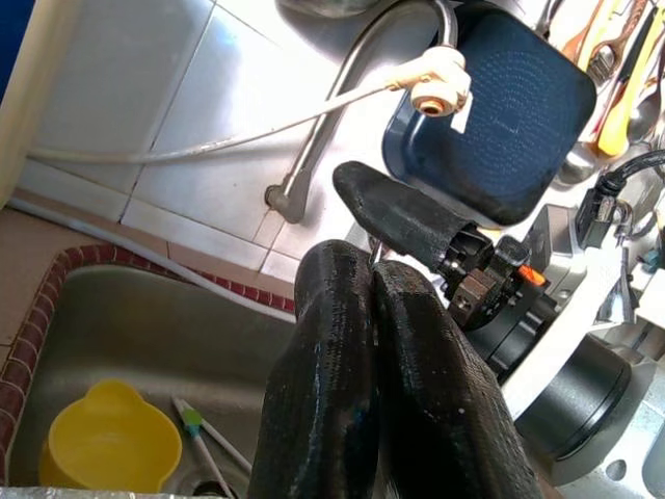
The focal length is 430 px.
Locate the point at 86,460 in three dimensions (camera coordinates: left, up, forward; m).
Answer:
(0.221, -0.188, 0.367)

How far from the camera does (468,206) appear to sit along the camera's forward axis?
2.090 feet

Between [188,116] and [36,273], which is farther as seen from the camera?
[188,116]

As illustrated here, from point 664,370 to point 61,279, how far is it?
15.57 inches

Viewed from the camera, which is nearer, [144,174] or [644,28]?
[144,174]

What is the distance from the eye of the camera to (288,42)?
50.4cm

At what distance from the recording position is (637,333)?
32.19 inches

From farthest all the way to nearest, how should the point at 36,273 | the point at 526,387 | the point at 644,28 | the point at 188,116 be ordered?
the point at 644,28, the point at 188,116, the point at 36,273, the point at 526,387

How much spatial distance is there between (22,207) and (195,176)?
181 millimetres

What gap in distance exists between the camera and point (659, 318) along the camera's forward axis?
0.568 m

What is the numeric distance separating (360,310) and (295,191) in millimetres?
451

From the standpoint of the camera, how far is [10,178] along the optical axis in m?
0.328

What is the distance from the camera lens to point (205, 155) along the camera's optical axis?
20.06 inches

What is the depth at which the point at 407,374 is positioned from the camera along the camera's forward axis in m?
0.061

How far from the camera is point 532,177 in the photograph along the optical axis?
2.049ft

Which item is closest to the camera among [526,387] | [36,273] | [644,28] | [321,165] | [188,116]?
[526,387]

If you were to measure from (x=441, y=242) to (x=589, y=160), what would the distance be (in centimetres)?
70.8

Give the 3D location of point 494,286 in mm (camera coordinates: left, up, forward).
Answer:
(-54, -13, 143)

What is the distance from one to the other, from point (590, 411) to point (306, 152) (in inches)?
18.25

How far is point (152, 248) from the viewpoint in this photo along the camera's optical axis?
482mm

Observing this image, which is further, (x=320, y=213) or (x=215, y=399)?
(x=320, y=213)

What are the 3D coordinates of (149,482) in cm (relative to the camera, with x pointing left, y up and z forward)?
(16.2, -20.4, 36.1)

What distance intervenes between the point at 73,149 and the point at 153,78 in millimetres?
115
